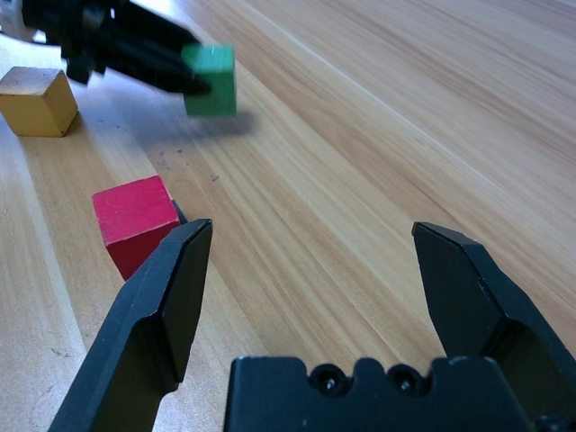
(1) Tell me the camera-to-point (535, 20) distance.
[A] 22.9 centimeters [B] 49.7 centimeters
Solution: [B]
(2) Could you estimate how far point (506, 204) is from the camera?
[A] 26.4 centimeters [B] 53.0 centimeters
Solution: [A]
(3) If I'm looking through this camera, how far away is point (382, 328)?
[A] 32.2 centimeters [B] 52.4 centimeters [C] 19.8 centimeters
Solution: [C]
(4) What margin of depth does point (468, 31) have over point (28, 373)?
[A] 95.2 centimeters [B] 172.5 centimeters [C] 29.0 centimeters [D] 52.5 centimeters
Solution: [C]
